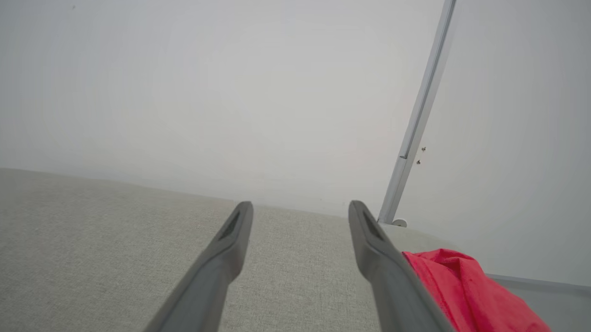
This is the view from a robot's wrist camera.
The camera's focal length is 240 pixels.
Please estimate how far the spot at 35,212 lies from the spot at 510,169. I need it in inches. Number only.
39.4
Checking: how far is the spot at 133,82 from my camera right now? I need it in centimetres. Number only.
53.1
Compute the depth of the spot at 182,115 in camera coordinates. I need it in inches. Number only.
22.1
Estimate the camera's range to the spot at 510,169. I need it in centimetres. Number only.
60.4
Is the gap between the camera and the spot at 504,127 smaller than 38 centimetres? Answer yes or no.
No.
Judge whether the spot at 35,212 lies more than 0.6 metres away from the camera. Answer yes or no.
No.
